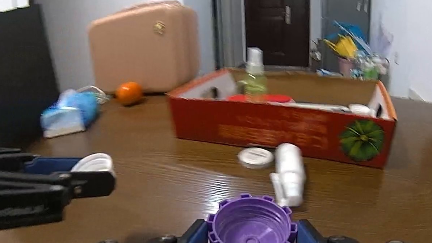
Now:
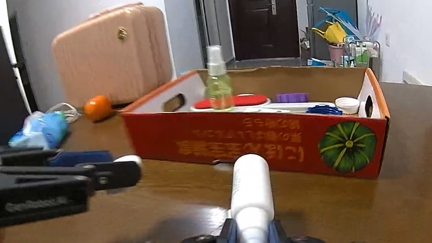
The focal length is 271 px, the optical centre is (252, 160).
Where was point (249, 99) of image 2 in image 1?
[276, 98]
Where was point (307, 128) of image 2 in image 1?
[333, 122]
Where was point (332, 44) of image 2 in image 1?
[342, 57]
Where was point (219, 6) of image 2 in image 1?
[235, 11]
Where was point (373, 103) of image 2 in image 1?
[383, 110]
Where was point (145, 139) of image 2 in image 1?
[188, 121]
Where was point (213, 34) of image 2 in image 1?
[226, 37]
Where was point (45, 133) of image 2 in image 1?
[79, 109]
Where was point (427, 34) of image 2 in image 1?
out of view
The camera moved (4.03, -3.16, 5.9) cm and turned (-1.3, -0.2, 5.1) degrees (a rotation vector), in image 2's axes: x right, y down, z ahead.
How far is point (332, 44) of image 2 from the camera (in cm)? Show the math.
In image 1: (342, 57)
Lens distortion: too large to triangulate
Estimated depth ≈ 248.9 cm
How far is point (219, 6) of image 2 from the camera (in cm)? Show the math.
In image 1: (235, 11)
Lens distortion: too large to triangulate
Estimated depth ≈ 391.9 cm
